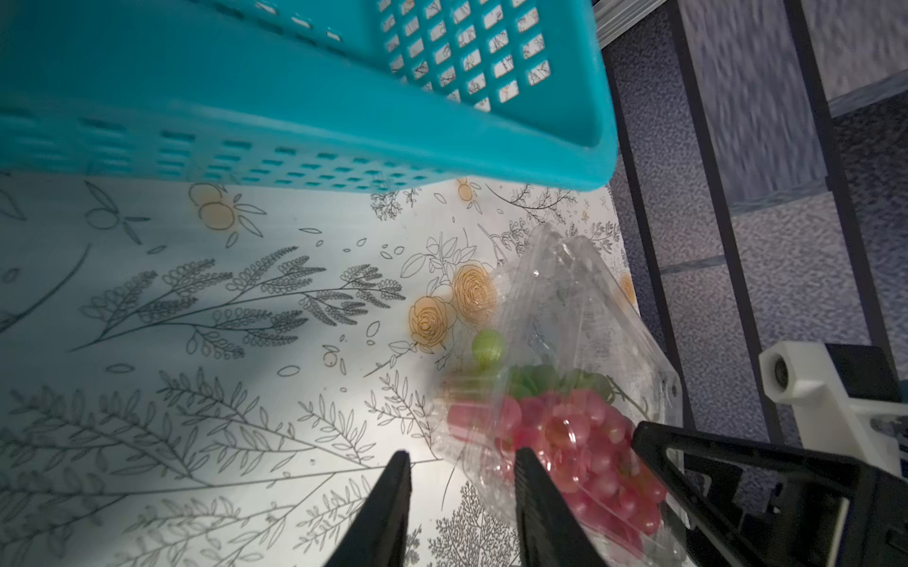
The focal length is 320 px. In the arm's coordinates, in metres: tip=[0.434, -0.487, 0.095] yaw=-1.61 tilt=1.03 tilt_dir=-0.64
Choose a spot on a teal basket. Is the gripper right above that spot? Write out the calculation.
Teal basket: at (338, 95)
Where the gripper would land: (356, 439)
Offset right in the image ≈ -0.058 m
Offset up in the image ≈ 0.067 m
Image right, in the arm's axes = (cos(yaw), sin(yaw)) = (cos(-1.61), sin(-1.61)) = (-0.039, -0.999)
Image up, in the arm's axes = (-sin(yaw), cos(yaw)) = (0.999, -0.039)
Move = offset right · image right + offset up · image up = -0.058 · (-0.039, -0.999) + 0.067 · (0.999, -0.039) = (0.069, 0.055) m
Target = tip + move = (0.434, -0.487) + (0.069, 0.055) = (0.503, -0.432) m
Distance to move = √(0.069² + 0.055²) = 0.088 m
Lined up (within 0.02 m)? 0.088 ≥ 0.02, so no
